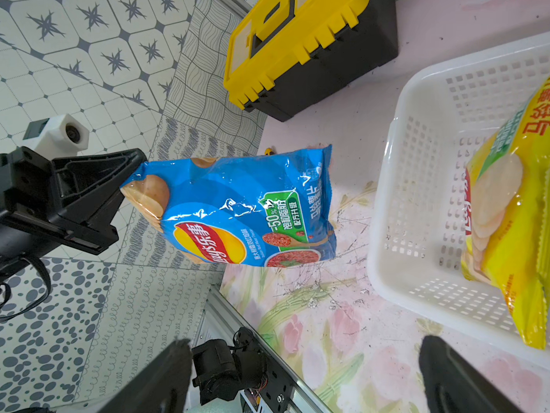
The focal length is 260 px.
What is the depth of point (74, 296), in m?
0.587
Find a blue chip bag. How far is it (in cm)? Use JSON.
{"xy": [237, 210], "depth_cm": 23.3}
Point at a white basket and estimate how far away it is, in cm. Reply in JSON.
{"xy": [463, 96], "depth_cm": 32.7}
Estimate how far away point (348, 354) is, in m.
0.427
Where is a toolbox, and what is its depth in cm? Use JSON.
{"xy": [315, 34], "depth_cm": 42.4}
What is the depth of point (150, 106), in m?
0.625
